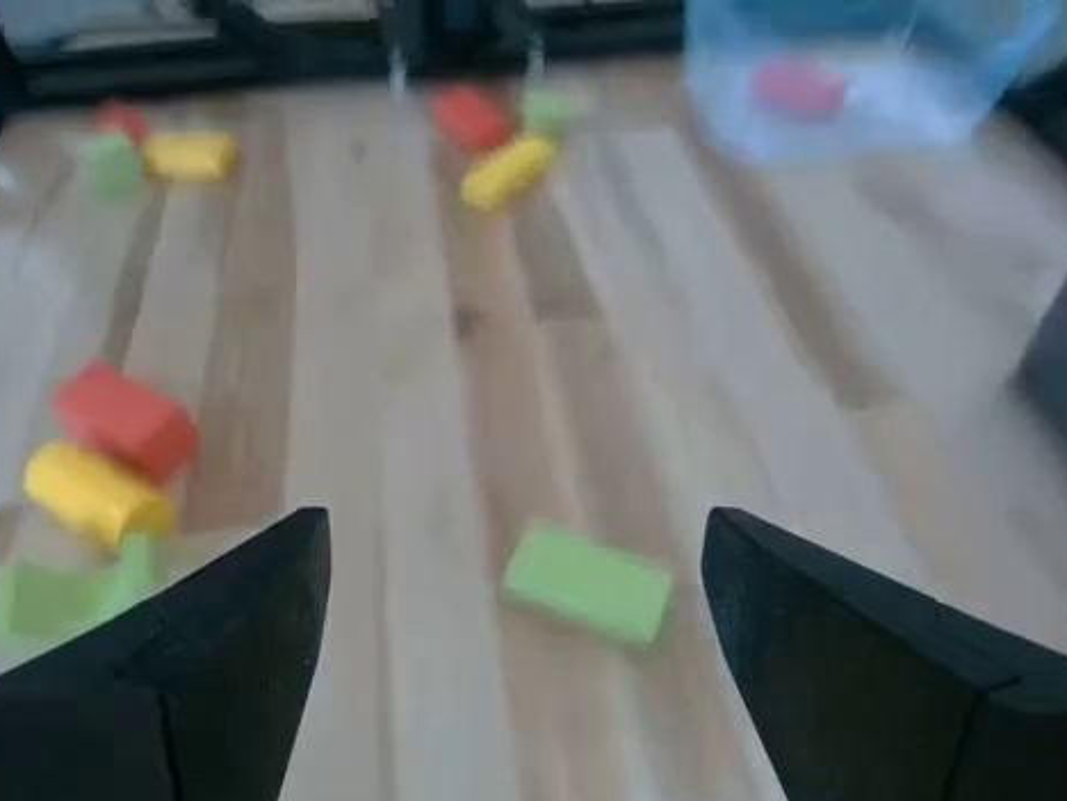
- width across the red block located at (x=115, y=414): 3.5 centimeters
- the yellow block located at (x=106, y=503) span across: 3.1 centimeters
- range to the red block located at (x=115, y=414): 33.5 centimeters
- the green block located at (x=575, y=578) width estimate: 3.2 centimeters
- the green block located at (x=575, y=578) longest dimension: 6.1 centimeters
